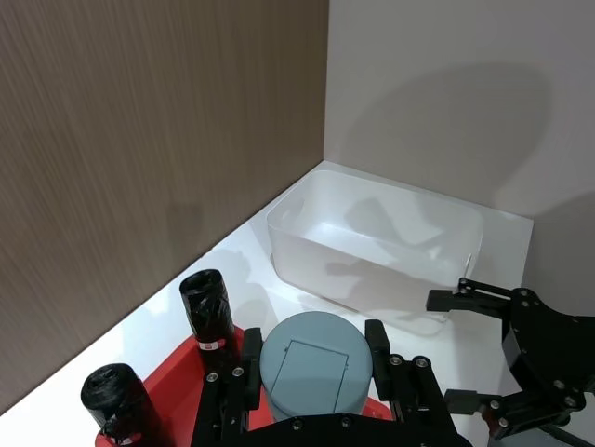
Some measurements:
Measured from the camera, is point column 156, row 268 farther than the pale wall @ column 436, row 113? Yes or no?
no

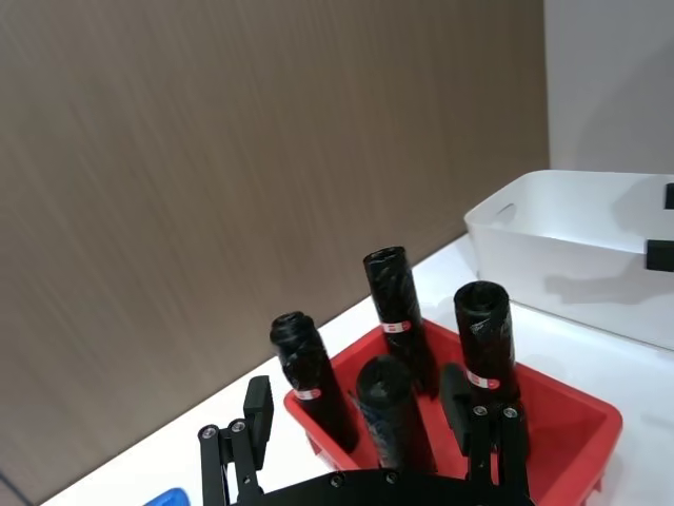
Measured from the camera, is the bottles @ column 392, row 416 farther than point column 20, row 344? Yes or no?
no

